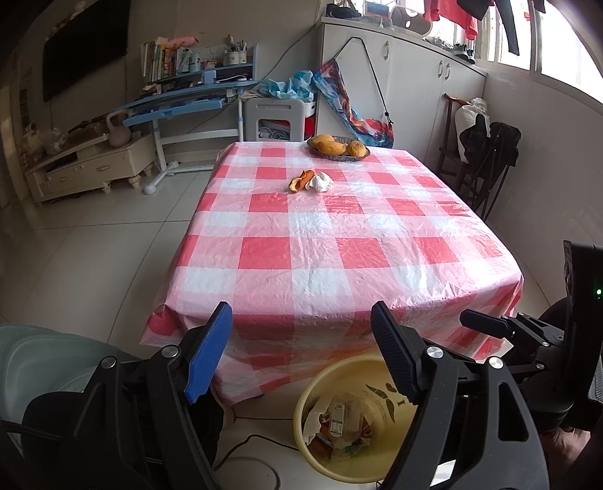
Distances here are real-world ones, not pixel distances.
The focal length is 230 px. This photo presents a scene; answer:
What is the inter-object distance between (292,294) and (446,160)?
1.627m

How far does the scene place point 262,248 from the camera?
0.260 meters

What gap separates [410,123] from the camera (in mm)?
1210

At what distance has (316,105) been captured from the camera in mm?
1149

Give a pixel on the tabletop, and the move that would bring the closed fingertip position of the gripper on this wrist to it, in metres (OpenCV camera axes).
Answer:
(339, 260), offset (0.044, -0.018, 0.123)

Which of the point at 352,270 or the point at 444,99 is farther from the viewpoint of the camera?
the point at 444,99

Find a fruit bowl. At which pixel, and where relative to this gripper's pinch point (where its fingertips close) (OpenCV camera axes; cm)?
[337, 147], offset (8.4, -24.8, 34.7)

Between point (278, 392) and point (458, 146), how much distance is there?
62.59 inches

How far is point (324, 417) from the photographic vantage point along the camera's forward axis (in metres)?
0.368

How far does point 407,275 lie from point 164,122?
1.714m

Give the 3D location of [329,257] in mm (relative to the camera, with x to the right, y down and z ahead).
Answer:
(33, 14, 256)

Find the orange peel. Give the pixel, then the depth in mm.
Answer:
[300,181], 364 mm

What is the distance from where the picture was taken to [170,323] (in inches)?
7.87

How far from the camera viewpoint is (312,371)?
34.7 centimetres

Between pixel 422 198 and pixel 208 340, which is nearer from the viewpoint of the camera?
pixel 208 340

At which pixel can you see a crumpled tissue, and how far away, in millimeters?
(320,182), 362 millimeters

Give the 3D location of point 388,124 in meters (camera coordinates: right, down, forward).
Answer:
(0.527, -0.714, 1.178)

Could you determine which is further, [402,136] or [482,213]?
[402,136]

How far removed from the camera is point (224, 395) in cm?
29.4

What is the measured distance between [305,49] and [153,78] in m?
0.958

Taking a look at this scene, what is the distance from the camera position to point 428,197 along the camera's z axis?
39.0 cm
